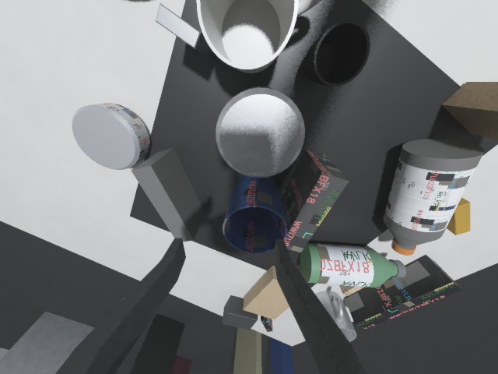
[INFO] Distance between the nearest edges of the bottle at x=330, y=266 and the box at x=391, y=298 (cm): 5.4
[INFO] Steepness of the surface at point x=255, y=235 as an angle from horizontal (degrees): 89
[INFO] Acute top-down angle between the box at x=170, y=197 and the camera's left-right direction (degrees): 75
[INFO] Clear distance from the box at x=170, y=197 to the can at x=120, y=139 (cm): 1.1
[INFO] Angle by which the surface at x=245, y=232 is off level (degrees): 89
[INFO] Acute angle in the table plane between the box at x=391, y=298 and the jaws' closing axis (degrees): 56
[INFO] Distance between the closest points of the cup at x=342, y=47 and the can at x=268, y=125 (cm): 3.0
